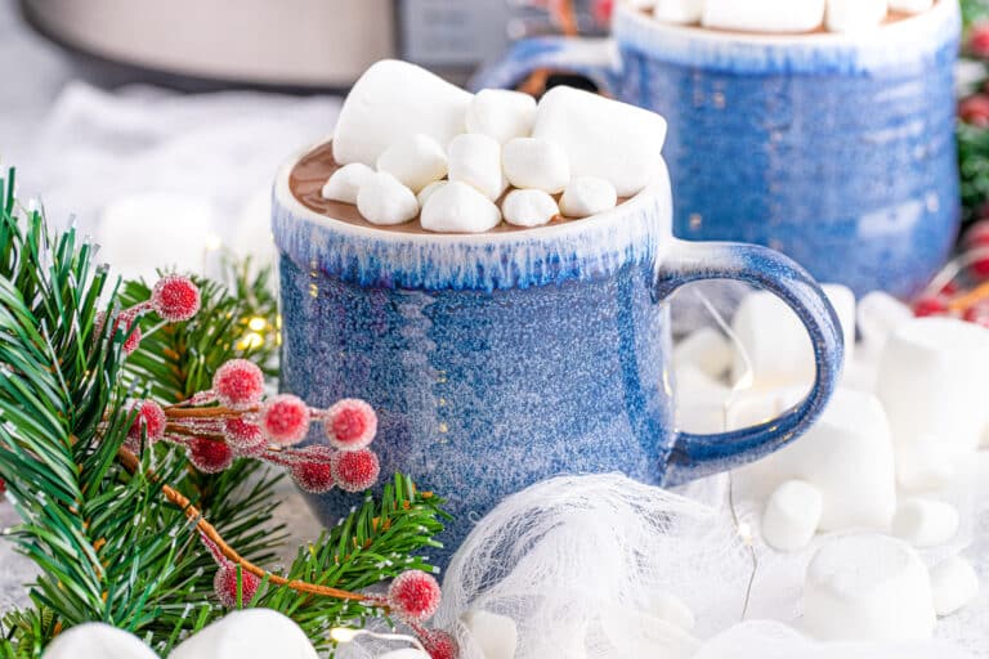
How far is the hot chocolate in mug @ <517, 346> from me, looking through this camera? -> 16.5 in
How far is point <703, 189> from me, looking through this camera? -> 21.5 in
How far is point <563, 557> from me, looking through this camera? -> 16.3 in
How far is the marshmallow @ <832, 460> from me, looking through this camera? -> 18.4 in
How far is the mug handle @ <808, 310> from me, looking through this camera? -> 17.1 in
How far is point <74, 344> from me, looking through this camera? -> 15.5 in
